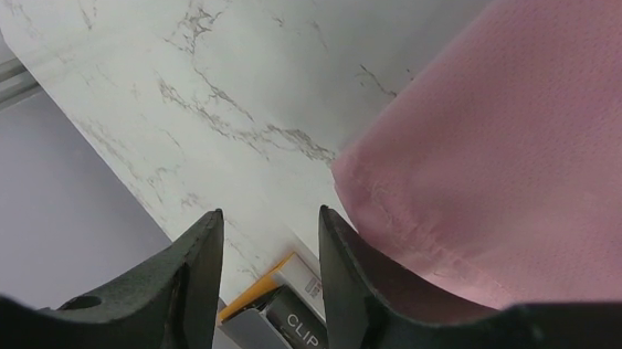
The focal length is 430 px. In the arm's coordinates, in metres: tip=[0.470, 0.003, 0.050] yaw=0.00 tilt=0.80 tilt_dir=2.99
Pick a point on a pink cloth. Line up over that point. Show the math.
Pink cloth: at (483, 181)
Where the gripper would land: (331, 168)
Gap right in the picture ≈ 0.052 m
Gap up in the picture ≈ 0.035 m, after correcting for the viewing angle (in raw pixels, the point is below the landing spot)
Picture right, in the arm's axes = (cos(yaw), sin(yaw)) = (cos(0.00), sin(0.00)) = (1.000, 0.000)
Picture up, in the arm's axes = (-sin(yaw), cos(yaw)) = (0.000, 1.000)
Move = gap right × picture right + gap up × picture up = 0.052 × (1.000, 0.000) + 0.035 × (0.000, 1.000) = (0.052, 0.035) m
New position = tip + move = (0.470, 0.003) + (0.052, 0.035) = (0.522, 0.038) m
Length of the move = √(0.052² + 0.035²) = 0.063 m
Lined up already (within 0.02 m)? 0.063 ≥ 0.02, so no
